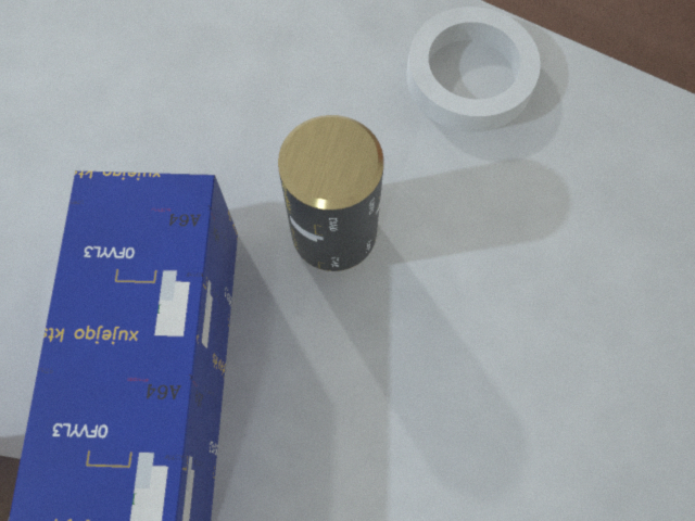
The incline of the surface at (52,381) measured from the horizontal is 0°.
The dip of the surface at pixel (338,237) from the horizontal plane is 90°.
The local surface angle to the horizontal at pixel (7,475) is 90°.
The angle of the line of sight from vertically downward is 20°.
